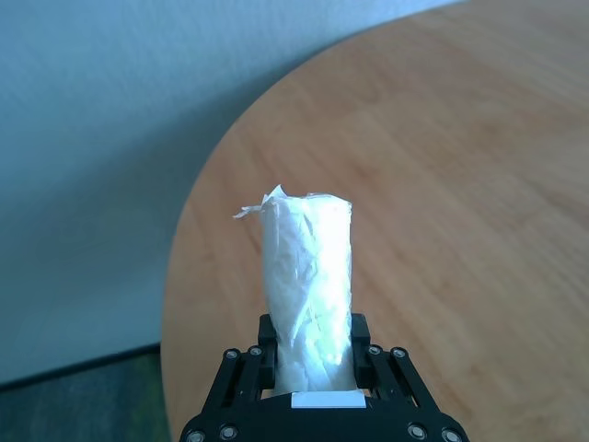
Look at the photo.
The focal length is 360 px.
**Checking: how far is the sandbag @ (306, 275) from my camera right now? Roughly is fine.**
roughly 159 millimeters

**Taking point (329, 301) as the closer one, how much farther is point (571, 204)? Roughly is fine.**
roughly 86 millimeters

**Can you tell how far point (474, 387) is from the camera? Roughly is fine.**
roughly 193 millimeters

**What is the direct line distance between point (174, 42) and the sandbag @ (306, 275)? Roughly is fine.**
roughly 342 millimeters

